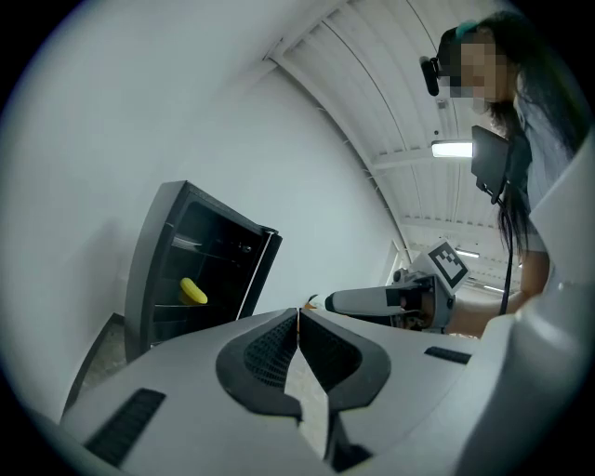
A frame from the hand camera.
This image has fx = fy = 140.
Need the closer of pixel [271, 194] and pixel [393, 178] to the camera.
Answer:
pixel [271, 194]
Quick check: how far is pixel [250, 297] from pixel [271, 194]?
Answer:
93 cm
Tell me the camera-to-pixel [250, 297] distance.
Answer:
54 cm
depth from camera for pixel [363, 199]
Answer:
211 cm
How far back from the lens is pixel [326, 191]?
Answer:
161 cm
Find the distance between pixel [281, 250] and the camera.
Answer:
135 cm
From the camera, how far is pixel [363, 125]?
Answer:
151 cm
